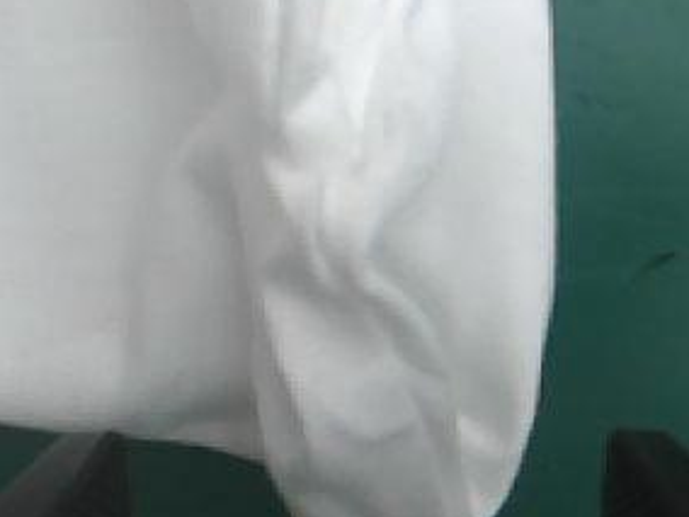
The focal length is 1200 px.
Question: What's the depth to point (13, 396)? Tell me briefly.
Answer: The depth is 16.6 centimeters.

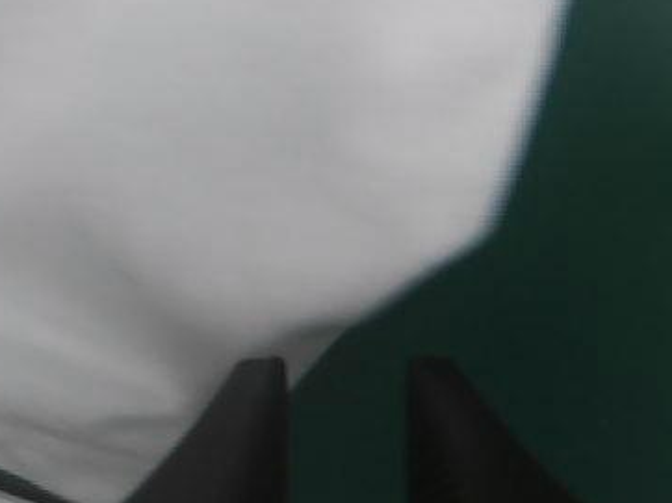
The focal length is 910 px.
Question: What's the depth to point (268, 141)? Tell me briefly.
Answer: The depth is 14.6 centimeters.

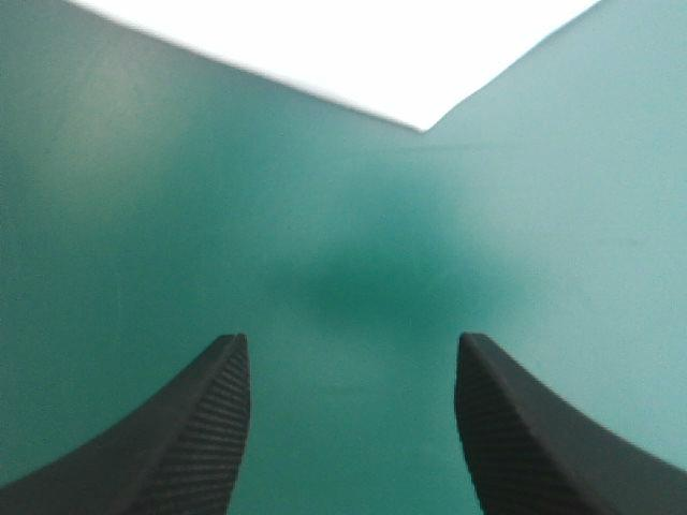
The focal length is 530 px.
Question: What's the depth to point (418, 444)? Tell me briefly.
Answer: The depth is 18.9 centimeters.

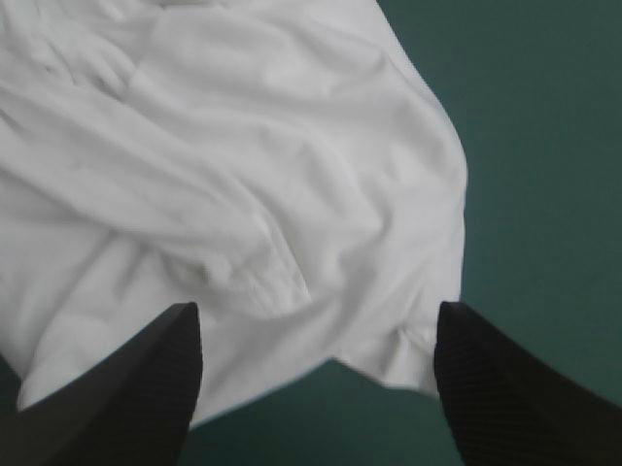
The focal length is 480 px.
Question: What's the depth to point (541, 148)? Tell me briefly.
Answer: The depth is 29.7 centimeters.

